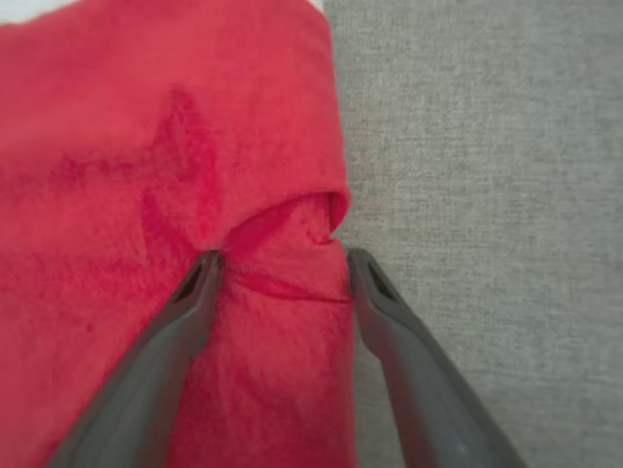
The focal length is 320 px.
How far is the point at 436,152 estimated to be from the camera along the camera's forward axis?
0.10 meters

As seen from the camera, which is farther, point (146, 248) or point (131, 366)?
point (146, 248)

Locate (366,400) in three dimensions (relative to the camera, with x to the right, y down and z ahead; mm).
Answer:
(15, 48, 95)

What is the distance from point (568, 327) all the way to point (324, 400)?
2.75 inches

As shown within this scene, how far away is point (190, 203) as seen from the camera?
105 mm

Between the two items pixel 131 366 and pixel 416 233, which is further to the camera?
pixel 416 233

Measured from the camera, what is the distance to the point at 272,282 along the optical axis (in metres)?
0.10

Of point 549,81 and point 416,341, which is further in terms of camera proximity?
point 549,81

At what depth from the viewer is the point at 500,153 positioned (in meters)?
0.10

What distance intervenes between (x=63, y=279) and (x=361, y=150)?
109 millimetres

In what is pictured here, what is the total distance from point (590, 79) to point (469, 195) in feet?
0.18

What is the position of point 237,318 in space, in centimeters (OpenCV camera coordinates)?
(-2.3, 2.6, 9.6)

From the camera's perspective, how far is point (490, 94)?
10.7 cm

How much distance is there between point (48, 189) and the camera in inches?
4.01

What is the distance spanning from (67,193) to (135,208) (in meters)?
0.03

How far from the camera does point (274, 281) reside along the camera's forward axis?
0.10 meters

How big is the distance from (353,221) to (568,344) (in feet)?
0.22

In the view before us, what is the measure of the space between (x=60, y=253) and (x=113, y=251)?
2.0 centimetres

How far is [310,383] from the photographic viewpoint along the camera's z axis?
91 mm

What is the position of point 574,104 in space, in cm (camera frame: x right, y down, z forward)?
(8.0, -4.0, 10.6)

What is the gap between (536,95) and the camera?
0.11 m
